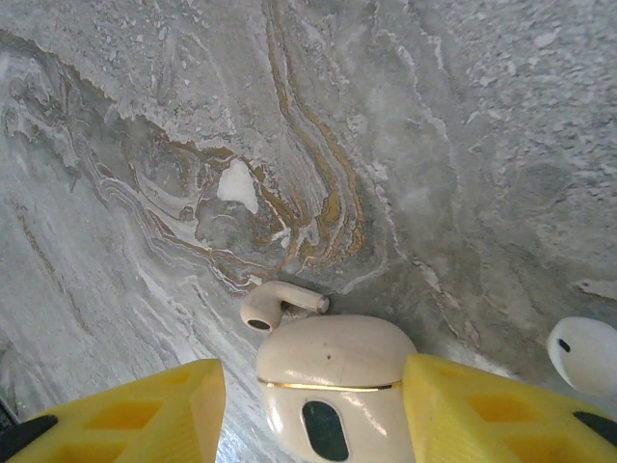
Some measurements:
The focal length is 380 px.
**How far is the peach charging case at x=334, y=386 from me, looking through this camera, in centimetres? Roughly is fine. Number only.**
10

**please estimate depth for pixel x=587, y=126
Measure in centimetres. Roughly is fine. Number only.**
8

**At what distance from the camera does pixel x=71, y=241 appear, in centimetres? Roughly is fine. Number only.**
23

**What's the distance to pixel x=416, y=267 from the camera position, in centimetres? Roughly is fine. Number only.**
11

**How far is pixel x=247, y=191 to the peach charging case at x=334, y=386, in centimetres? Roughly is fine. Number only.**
7

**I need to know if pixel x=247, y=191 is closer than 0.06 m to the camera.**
No

